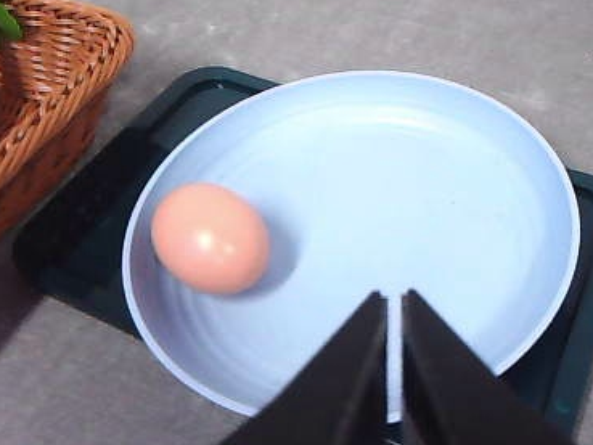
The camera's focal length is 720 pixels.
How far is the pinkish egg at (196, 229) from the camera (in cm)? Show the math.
Real size ≈ 5.3 cm
Edges: (159, 204), (263, 273)
Size in the image = √((263 - 159)² + (273 - 204)²) = 125 px
Distance = focal length · real size / size in the image = 720 · 5.3 / 125 = 30.5 cm
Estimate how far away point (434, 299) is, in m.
0.319
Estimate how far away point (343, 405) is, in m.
0.083
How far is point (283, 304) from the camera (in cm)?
32.0
